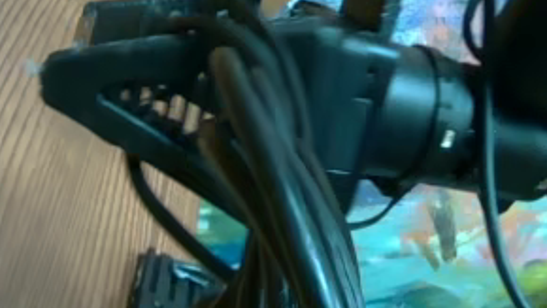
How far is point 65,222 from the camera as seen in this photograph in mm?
561

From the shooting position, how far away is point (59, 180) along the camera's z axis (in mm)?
579

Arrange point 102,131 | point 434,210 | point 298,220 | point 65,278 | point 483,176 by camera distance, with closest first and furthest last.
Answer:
point 298,220 → point 102,131 → point 483,176 → point 65,278 → point 434,210

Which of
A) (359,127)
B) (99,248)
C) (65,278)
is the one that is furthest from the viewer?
(99,248)

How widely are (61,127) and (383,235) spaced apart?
787 mm

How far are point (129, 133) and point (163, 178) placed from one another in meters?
0.493

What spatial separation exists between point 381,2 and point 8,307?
391 mm

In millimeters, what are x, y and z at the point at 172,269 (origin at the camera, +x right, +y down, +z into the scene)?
(-90, 105, 584)

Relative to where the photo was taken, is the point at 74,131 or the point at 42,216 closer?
the point at 42,216

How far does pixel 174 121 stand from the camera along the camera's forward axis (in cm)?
18.9

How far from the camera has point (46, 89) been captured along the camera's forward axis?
18.0 centimetres

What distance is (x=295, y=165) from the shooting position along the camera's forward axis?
0.090 meters

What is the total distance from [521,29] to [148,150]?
14.3cm

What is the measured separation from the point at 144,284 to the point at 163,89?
1.311 feet

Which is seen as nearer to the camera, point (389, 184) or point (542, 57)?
point (542, 57)

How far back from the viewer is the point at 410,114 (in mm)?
222

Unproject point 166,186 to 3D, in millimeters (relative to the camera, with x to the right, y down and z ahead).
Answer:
(-109, 33, 671)

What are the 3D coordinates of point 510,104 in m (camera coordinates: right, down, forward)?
(0.097, -0.020, 0.240)

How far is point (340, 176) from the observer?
0.211m

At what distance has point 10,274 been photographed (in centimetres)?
50.1

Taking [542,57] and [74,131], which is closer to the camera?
[542,57]

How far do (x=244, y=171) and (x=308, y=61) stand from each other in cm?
9.2

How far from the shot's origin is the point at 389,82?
205mm
